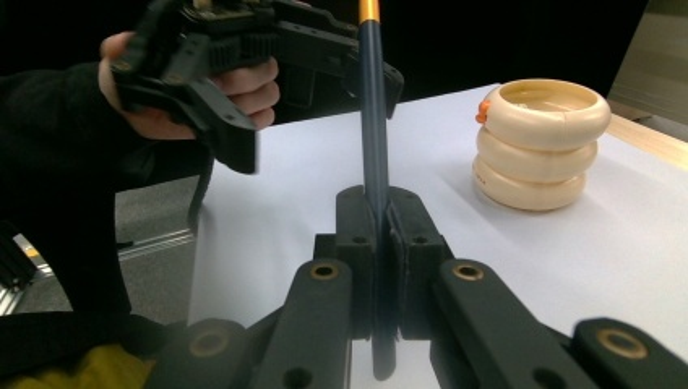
Prompt: From where this photo was taken, how far away is the ringed cream holder? Answer in mm.
Response: 278

Prompt: How wide should I open the fingers to get around the ringed cream holder? Answer in mm.
Response: 102

